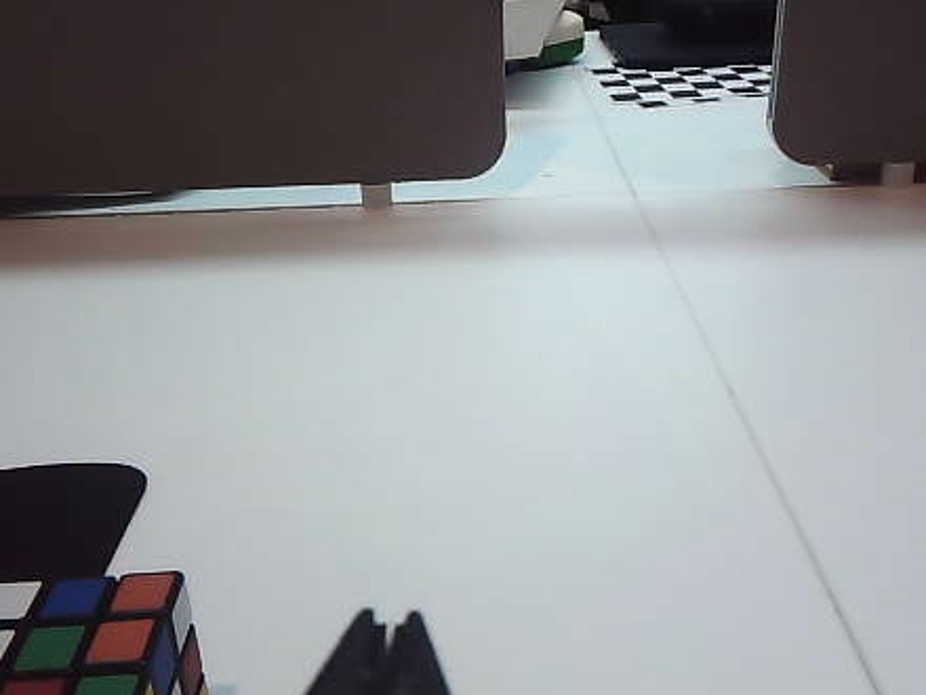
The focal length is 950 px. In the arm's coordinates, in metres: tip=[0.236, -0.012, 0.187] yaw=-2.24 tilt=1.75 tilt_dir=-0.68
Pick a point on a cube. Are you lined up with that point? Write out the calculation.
Cube: at (72, 679)
Where the gripper would land, going straight down: below the image
Offset right in the image ~ -0.102 m
Offset up in the image ~ 0.114 m
Image right, in the arm's axes = (cos(yaw), sin(yaw)) = (cos(-2.24), sin(-2.24)) = (-0.620, -0.784)
Image up, in the arm's axes = (-sin(yaw), cos(yaw)) = (0.784, -0.620)
Move = offset right * image right + offset up * image up = -0.102 * (-0.620, -0.784) + 0.114 * (0.784, -0.620) = (0.153, 0.009) m
New position = tip + move = (0.236, -0.012) + (0.153, 0.009) = (0.389, -0.003) m
Distance to move = sqrt(0.153**2 + 0.009**2) = 0.153 m
Lined up (within 0.02 m)? 0.153 >= 0.02, so no
